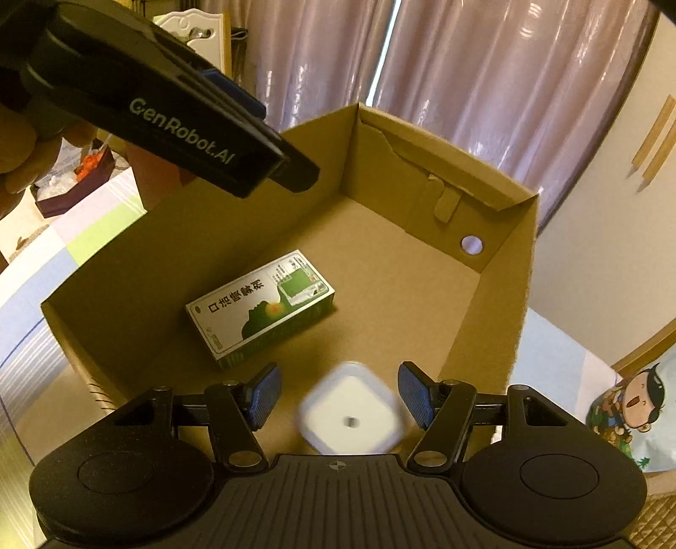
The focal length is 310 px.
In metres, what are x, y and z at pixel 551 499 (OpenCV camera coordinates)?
(0.039, 0.038, 0.038)

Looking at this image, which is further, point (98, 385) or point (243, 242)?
point (243, 242)

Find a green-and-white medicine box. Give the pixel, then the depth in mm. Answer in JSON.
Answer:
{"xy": [262, 308], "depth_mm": 239}

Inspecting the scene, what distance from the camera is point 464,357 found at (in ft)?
0.729

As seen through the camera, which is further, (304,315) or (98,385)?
(304,315)

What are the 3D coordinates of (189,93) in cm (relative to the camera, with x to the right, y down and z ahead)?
(-3.4, -4.6, 5.7)

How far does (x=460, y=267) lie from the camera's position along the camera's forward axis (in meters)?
0.348

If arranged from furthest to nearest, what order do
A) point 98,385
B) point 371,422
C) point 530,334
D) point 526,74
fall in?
point 526,74 → point 530,334 → point 371,422 → point 98,385

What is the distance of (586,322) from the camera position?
0.473 metres

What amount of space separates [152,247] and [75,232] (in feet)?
0.787

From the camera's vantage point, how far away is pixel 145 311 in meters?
0.190

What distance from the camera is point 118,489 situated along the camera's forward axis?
3.9 cm

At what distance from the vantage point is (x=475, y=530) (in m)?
0.037

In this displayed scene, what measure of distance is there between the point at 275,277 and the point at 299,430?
0.124 metres

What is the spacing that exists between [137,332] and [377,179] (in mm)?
287

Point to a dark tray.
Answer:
(76, 177)

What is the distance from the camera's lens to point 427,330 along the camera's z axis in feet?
0.957

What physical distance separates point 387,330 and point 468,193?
0.157 meters

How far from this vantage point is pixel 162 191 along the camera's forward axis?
261 mm

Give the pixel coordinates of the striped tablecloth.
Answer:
(64, 253)
